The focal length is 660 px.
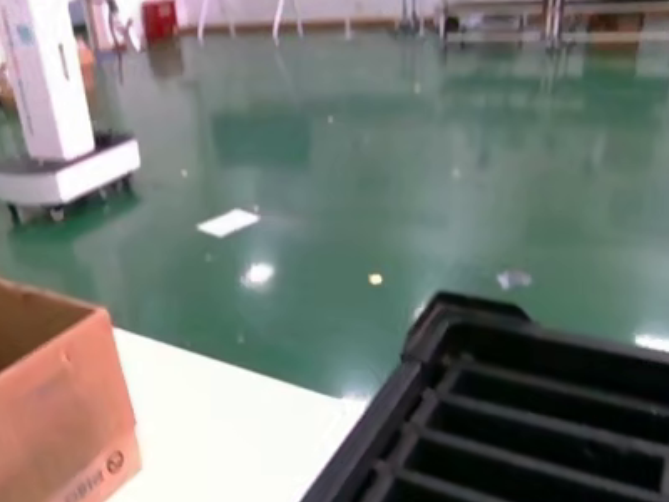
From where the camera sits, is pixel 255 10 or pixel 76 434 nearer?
pixel 76 434

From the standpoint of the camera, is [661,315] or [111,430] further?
[661,315]

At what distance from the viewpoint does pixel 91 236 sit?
2922 mm

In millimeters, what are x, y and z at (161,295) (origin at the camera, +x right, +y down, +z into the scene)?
(-644, 164, 2385)

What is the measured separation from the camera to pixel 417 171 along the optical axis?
3433 mm

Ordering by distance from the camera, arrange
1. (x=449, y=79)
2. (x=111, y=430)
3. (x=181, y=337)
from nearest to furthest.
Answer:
(x=111, y=430) → (x=181, y=337) → (x=449, y=79)

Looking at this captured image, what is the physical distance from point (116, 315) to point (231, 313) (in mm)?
422

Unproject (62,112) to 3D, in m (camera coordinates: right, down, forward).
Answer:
(-1.295, -0.660, 3.040)

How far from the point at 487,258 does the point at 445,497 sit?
7.305ft

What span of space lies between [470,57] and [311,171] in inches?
112.16

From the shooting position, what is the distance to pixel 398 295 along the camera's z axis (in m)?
2.31

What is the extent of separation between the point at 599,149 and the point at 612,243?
1155 mm

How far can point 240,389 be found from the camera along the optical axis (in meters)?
0.67

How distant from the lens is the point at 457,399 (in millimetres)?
440

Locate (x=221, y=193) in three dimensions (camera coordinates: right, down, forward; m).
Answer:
(-0.579, -0.293, 3.329)

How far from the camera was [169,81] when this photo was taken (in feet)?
19.09

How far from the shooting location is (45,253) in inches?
110.01

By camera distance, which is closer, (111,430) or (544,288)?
(111,430)

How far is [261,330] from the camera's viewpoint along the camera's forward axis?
2140 mm

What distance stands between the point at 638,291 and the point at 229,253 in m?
1.50

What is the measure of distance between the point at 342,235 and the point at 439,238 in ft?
1.30

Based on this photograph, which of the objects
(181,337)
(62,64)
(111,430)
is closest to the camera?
(111,430)

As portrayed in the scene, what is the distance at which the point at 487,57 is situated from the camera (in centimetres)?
573.2
